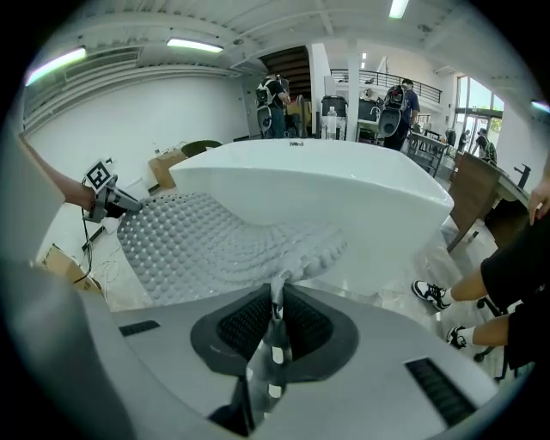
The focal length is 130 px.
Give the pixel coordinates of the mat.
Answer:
(198, 241)

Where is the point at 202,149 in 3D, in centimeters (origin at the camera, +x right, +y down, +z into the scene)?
(-89.6, -81.9, 131.9)

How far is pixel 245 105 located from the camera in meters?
3.837

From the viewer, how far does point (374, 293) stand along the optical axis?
0.459 meters

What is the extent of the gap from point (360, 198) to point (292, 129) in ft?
12.234

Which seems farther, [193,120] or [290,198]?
[193,120]

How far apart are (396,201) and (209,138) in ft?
14.492

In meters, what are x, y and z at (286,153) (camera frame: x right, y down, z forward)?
(0.071, -0.510, 0.951)

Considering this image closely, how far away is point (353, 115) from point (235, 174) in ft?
10.342

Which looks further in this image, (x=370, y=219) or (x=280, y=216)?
(x=280, y=216)

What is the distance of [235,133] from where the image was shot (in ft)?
13.166

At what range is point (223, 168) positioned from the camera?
42.3cm

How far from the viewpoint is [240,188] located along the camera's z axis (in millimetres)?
450

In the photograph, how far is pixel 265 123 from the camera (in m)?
2.240

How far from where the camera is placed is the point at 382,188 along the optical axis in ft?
0.760

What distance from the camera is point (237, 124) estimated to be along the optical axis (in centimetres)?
391.5

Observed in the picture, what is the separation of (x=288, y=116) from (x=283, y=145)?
2.482m

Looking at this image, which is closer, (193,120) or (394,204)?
(394,204)
